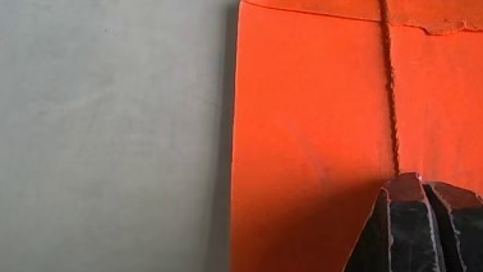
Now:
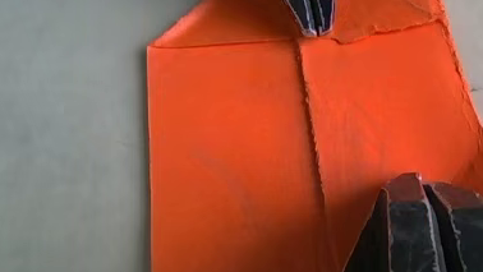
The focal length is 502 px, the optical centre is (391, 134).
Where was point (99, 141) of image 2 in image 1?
[180, 94]
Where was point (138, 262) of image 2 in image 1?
[210, 223]
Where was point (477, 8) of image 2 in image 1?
out of view
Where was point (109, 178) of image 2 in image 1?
[187, 133]
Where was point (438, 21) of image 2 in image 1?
out of view
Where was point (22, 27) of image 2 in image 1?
out of view
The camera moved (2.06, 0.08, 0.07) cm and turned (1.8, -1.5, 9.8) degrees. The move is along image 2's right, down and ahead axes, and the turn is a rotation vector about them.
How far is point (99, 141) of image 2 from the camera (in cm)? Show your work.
Same point in image 1: (180, 94)
Lens distortion: small
With the camera's turn undone = (180, 94) rotated by (-1.8, 1.5, -9.8) degrees = (193, 145)
Shift in x = 193 - 99 = 94 px
Pixels from centre = 193 - 391 = -198 px
Depth = (focal length * move right - pixels from centre * move ahead) / shift = (502 * 2.06 - (-198) * 0.07) / 94 = (1034.12 - (-13.86)) / 94 = 1047.98 / 94 = 11.1 cm
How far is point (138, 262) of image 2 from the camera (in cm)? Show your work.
Same point in image 1: (210, 223)
Lens distortion: small
With the camera's turn undone = (210, 223) rotated by (-1.8, 1.5, -9.8) degrees = (242, 267)
Shift in x = 242 - 138 = 104 px
Pixels from centre = 242 - 391 = -149 px
Depth = (focal length * move right - pixels from centre * move ahead) / shift = (502 * 2.06 - (-149) * 0.07) / 104 = (1034.12 - (-10.43)) / 104 = 1044.55 / 104 = 10.0 cm
